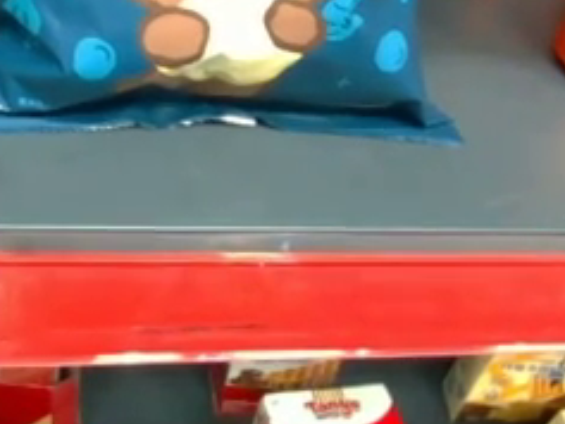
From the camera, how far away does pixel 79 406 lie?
672 millimetres

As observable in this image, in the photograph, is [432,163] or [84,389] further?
[84,389]

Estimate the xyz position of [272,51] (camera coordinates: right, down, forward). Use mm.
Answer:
(-4, -63, 305)

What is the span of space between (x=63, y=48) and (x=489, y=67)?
0.740 ft

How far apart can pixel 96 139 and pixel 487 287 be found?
163 millimetres

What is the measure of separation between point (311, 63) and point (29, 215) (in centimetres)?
12.6

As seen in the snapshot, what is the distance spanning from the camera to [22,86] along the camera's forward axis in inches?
11.41

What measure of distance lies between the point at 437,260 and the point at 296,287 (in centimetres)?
5.5

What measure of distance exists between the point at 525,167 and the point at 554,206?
0.024 meters

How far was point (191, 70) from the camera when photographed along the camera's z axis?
0.299 meters

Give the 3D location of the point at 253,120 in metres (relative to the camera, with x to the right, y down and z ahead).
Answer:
(-0.012, -0.039, 0.330)

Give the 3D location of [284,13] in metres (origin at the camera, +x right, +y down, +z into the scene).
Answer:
(0.001, -0.076, 0.300)

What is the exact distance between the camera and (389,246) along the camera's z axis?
29.6 cm

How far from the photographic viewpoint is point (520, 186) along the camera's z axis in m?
0.337

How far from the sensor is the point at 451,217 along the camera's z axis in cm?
31.3

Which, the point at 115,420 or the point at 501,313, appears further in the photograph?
the point at 115,420

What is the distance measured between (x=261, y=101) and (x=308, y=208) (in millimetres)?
57

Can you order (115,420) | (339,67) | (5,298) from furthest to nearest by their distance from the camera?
(115,420) > (339,67) > (5,298)

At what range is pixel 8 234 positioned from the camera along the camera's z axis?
26.0 centimetres

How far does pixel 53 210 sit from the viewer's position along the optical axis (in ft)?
0.897

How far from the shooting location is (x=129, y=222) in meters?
0.276

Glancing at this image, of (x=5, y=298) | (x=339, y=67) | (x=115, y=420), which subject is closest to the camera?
(x=5, y=298)
